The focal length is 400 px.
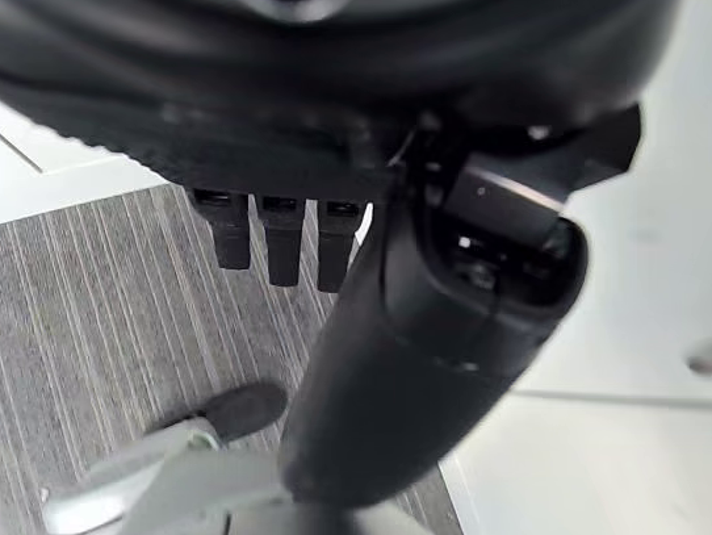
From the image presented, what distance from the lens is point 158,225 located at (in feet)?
2.186

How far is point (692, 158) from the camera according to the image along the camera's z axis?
6.24 inches

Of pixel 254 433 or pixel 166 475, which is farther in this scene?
pixel 254 433

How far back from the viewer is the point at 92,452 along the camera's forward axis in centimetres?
58.5

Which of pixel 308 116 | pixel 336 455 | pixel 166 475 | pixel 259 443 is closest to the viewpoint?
pixel 308 116

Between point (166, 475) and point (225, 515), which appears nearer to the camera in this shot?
point (225, 515)

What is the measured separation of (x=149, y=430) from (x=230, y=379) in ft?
0.462

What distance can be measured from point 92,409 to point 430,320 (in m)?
0.713

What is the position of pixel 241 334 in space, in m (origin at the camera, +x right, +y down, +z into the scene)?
(-0.190, 0.111, 0.649)

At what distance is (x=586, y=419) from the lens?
28.6cm

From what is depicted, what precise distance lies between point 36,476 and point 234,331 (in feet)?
1.146

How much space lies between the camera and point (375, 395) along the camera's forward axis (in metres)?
0.067

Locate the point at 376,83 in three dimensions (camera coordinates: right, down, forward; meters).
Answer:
(0.002, -0.022, 0.049)

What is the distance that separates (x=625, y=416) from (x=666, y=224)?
0.133m

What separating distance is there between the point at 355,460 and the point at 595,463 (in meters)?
0.298

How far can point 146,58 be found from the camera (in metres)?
0.045

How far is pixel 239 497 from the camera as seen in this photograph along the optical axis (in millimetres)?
114

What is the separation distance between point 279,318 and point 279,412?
0.149 m

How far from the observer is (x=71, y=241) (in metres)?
0.642

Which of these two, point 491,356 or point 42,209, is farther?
point 42,209

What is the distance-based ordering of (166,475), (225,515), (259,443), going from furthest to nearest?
(259,443) → (166,475) → (225,515)

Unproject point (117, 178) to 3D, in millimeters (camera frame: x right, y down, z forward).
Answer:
(-368, -137, 619)

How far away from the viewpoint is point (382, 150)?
58 mm
